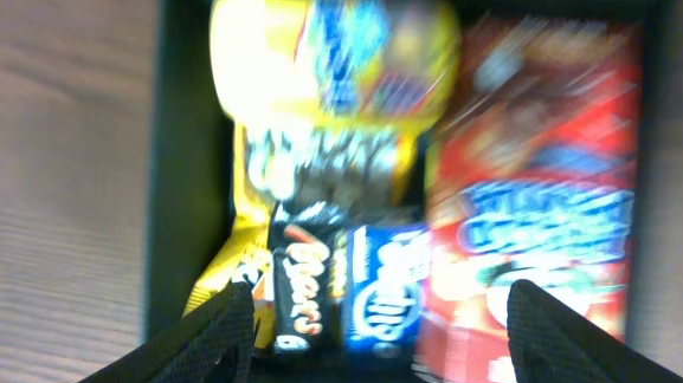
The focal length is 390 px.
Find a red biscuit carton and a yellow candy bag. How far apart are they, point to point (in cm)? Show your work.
Red biscuit carton: at (535, 149), depth ≈ 14.3 cm
Yellow candy bag: at (335, 54), depth ≈ 14.2 cm
Difference in the image plane ≈ 8.2 cm
Depth difference = 14.3 − 14.2 = 0.1 cm
Distance = √(difference in the image plane² + depth difference²) = √(8.2² + 0.1²) = 8.2 cm
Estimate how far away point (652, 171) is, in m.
0.216
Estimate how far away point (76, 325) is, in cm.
23.5
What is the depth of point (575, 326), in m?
0.069
